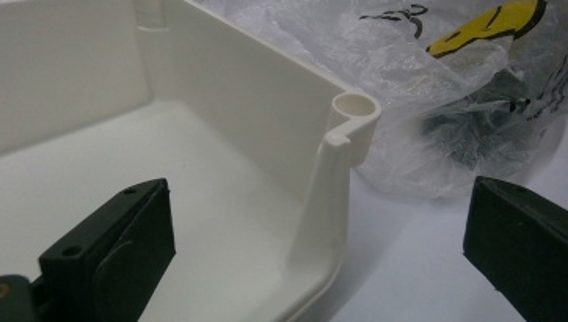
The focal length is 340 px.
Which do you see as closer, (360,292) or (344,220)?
(344,220)

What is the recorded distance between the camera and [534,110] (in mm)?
201

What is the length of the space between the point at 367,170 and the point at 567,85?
0.498ft

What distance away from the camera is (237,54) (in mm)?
183

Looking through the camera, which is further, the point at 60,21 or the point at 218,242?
the point at 60,21

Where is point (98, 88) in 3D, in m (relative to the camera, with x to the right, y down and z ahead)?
(-0.125, -0.049, 0.231)

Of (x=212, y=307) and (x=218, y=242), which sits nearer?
(x=212, y=307)

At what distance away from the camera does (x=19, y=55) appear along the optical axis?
0.195m

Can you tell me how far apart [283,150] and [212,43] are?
7.5 cm

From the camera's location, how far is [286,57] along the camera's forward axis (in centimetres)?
15.7

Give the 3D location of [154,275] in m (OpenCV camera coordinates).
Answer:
(-0.030, 0.027, 0.079)

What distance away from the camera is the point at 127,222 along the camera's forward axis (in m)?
0.071

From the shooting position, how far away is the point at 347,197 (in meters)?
0.126

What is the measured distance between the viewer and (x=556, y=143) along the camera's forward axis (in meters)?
0.254

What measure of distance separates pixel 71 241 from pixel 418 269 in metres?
0.157

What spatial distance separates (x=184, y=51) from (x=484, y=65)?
181 millimetres

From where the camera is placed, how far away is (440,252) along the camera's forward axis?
178 millimetres

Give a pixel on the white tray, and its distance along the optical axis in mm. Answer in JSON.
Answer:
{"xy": [345, 113], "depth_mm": 132}
